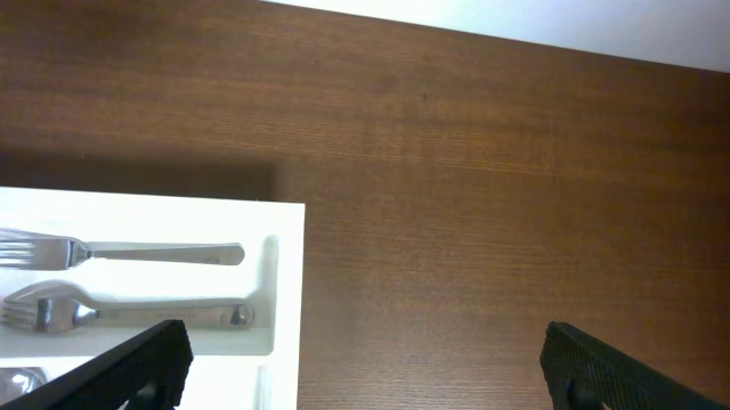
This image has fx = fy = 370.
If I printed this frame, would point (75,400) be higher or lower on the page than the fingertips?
Lower

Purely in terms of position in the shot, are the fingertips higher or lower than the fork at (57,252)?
Lower

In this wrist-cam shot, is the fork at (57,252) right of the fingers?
No

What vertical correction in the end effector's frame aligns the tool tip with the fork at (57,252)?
8.8 cm down

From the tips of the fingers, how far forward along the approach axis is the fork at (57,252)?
18.0 cm

